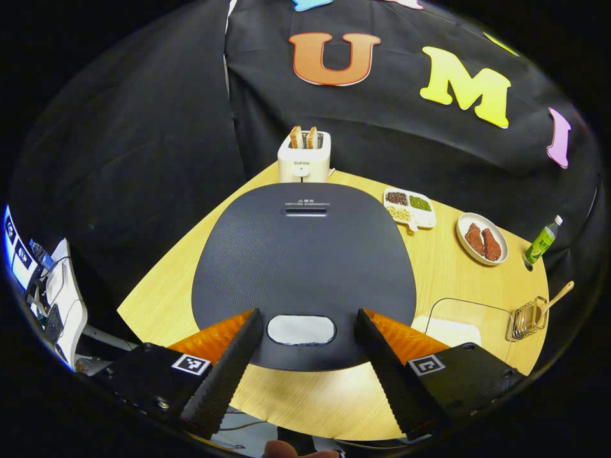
nearer to lens (the toaster at (304, 158) / the rice cooker at (304, 254))	rice cooker
depth of the wooden table at (470, 280) (centimetres)	31.7
the spot at pixel (301, 336) depth from viewpoint (centimetres)	13.5
Euclidean the toaster at (304, 158)–the rice cooker at (304, 254) (centimetres)	27.8
the plate at (482, 238) depth value (centimetres)	39.2
sensor-to-spot at pixel (298, 224) distance (centimetres)	21.1
